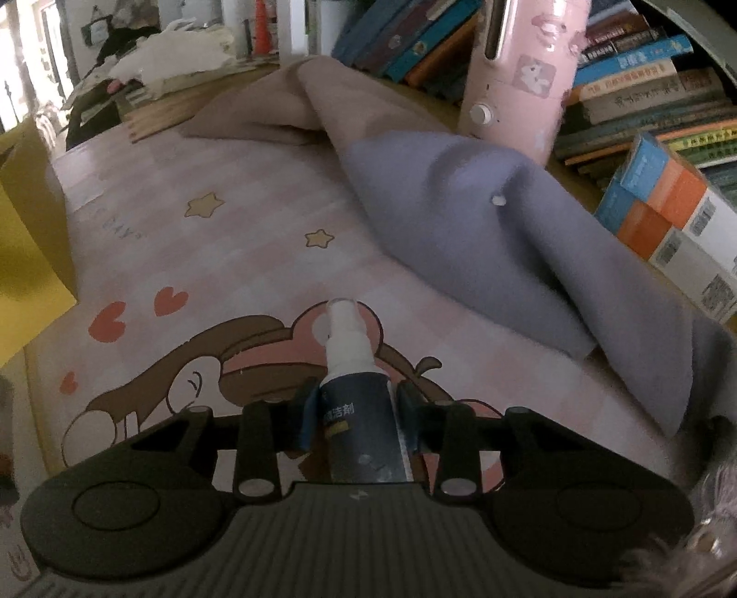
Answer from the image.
the mat @ 230,257 depth value (centimetres):
22
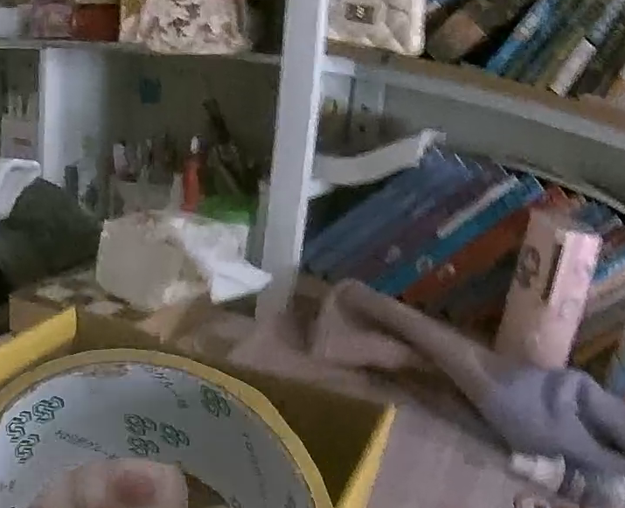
the open box @ 361,462 depth value (centimetres):
32
